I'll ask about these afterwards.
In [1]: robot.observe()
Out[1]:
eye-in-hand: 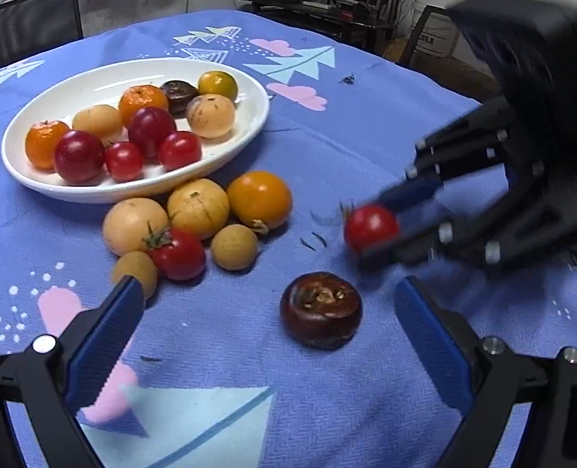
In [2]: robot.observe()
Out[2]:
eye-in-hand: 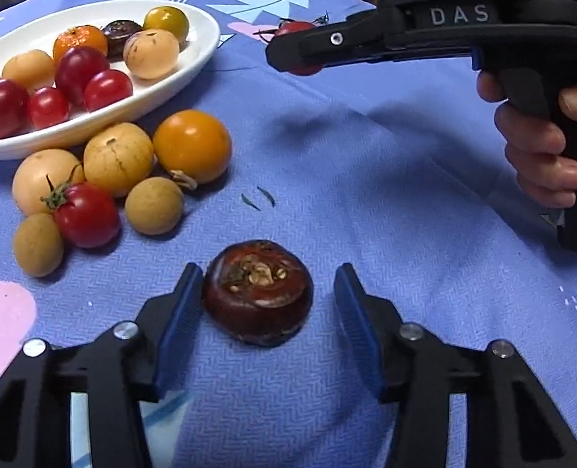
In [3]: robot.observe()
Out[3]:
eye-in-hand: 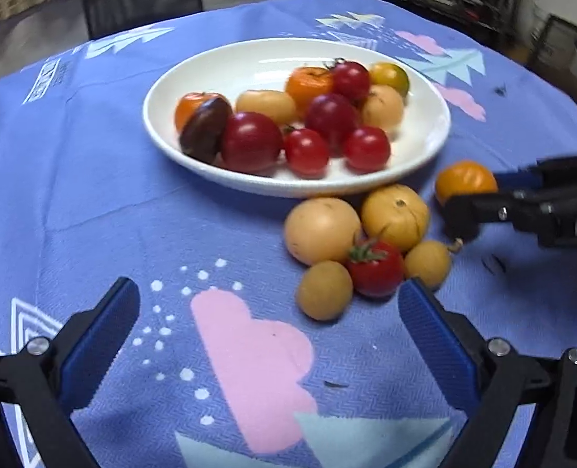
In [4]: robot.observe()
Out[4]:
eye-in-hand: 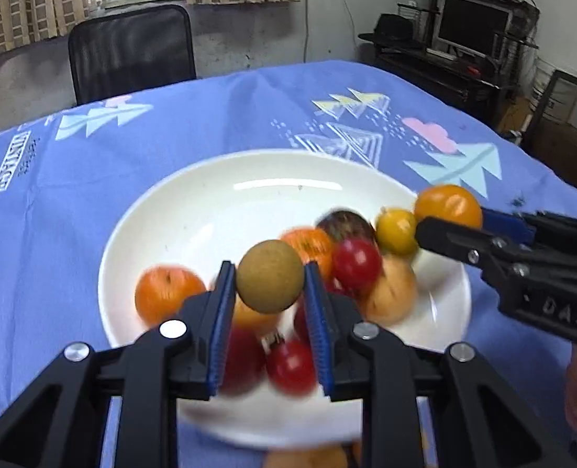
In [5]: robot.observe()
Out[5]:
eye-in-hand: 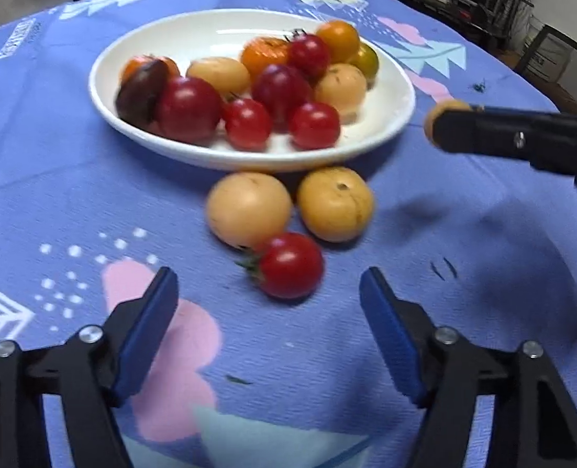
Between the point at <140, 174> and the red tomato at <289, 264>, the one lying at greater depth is the point at <140, 174>.
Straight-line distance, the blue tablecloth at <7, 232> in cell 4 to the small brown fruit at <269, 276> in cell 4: 30.3 centimeters.
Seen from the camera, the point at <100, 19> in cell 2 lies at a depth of 24.5 centimeters.
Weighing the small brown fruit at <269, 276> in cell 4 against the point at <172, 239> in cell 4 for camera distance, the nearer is the small brown fruit at <269, 276> in cell 4.
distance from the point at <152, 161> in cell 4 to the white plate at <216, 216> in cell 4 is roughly 13.4 centimeters
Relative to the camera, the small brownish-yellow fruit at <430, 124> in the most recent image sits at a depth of 12.7 centimeters.
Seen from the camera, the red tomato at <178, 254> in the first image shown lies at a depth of 16.3 centimeters.
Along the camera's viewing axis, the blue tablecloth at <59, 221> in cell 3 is 18.6 centimeters out.
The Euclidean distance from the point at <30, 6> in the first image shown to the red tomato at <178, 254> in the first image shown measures 118.1 centimeters.
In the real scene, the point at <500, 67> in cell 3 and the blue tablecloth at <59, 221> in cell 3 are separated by 55.6 centimeters, point to point.
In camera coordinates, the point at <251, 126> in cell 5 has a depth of 17.7 centimeters.
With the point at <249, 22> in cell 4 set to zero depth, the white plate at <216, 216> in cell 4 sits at -87.5 centimeters.
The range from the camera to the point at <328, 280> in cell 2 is 14.3 centimeters.
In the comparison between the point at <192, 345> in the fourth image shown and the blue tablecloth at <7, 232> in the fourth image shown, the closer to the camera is the point at <192, 345> in the fourth image shown.
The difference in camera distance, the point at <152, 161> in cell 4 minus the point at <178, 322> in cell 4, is 25.6 centimeters.
